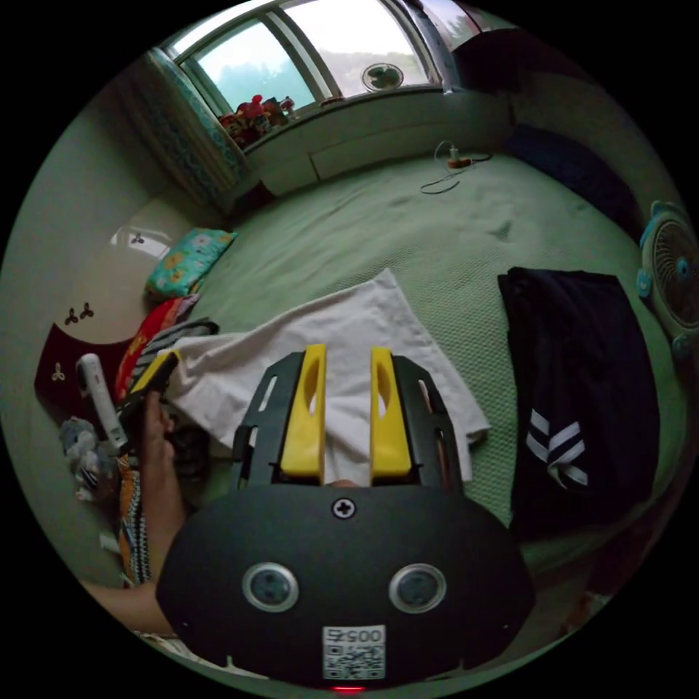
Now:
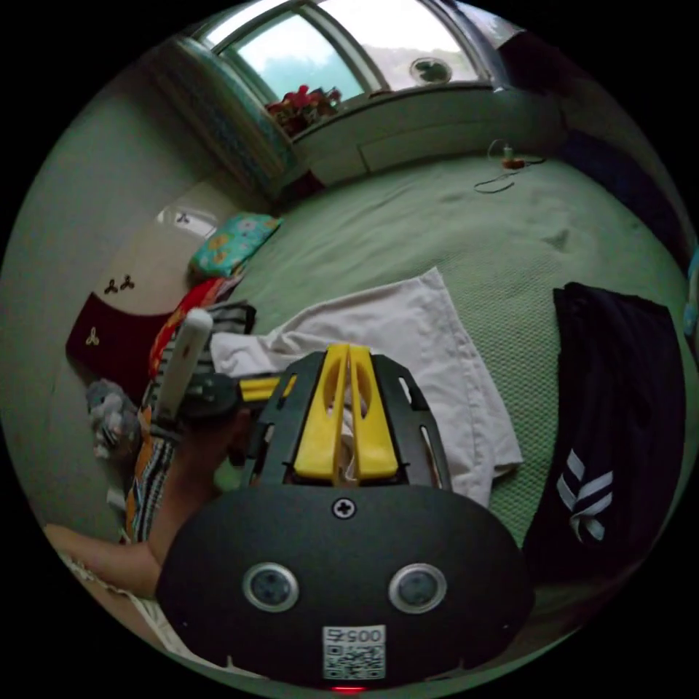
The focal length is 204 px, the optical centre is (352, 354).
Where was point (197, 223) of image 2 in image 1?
[151, 243]
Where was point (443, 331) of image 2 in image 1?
[399, 325]
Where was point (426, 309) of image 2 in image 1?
[382, 307]
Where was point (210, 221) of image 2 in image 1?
[163, 241]
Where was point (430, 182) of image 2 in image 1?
[379, 187]
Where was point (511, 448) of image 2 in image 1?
[477, 418]
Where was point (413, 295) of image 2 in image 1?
[368, 297]
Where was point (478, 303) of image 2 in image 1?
[429, 297]
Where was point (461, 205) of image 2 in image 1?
[409, 208]
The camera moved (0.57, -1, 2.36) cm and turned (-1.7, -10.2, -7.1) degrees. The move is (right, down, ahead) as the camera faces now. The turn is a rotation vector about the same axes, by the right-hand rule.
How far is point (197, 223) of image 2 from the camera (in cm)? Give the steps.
In image 1: (151, 243)
Lens distortion: too large to triangulate
Estimated depth: about 107.1 cm
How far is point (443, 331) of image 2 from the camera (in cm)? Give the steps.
In image 1: (399, 325)
Lens distortion: small
Without the rotation = (399, 325) rotated by (1.7, 10.2, 7.1) degrees = (443, 326)
Parallax in y = 326 - 331 = -5 px, too small to triangulate
Estimated depth: about 31.8 cm
